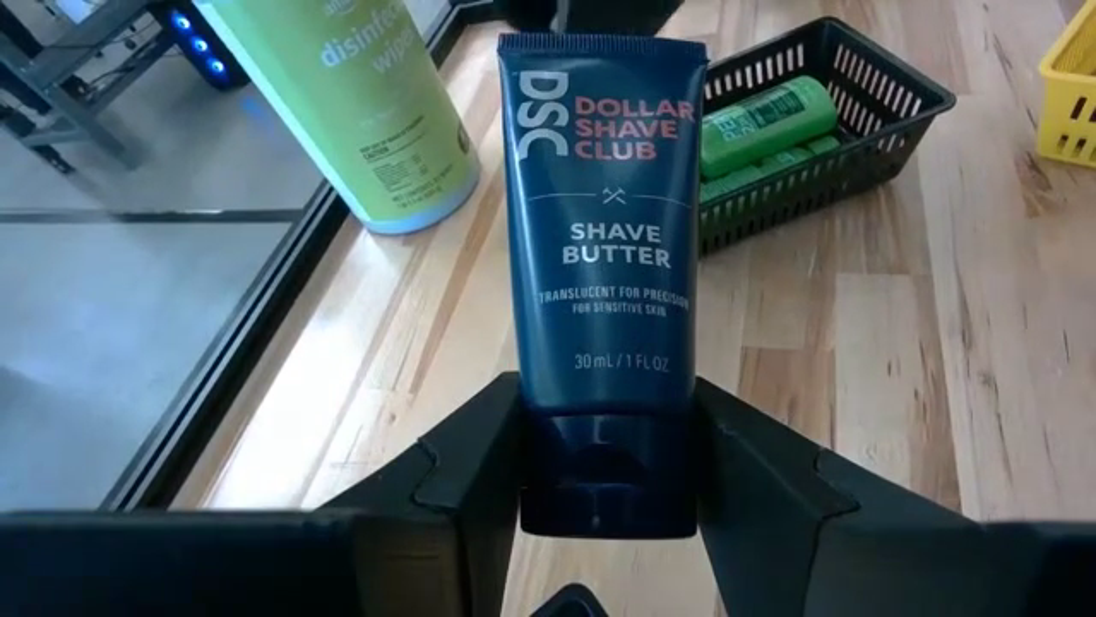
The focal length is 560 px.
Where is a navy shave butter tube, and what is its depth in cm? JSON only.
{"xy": [600, 91], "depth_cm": 10.8}
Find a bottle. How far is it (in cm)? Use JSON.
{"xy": [333, 57], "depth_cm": 31.5}
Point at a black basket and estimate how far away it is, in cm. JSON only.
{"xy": [887, 100], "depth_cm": 30.7}
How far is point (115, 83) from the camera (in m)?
3.302
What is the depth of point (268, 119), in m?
2.918
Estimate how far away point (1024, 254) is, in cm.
26.8
